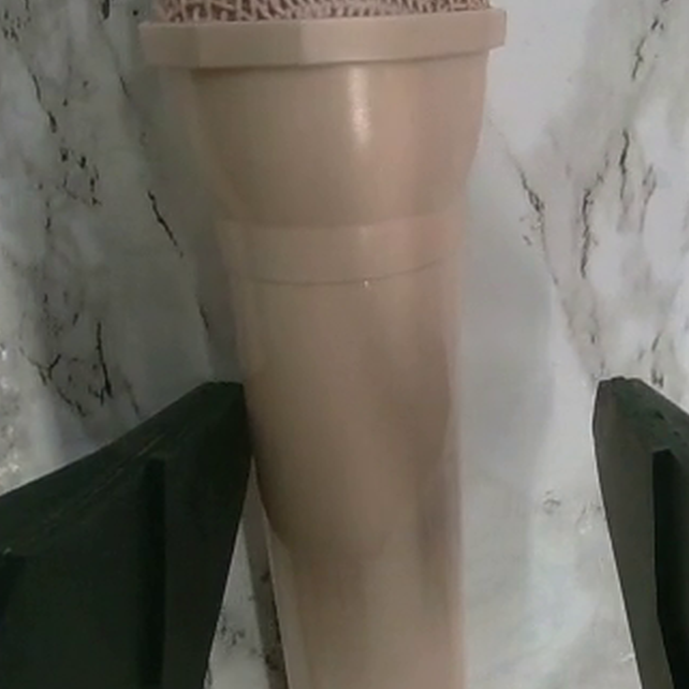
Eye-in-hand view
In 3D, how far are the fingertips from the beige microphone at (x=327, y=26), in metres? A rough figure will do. 0.07
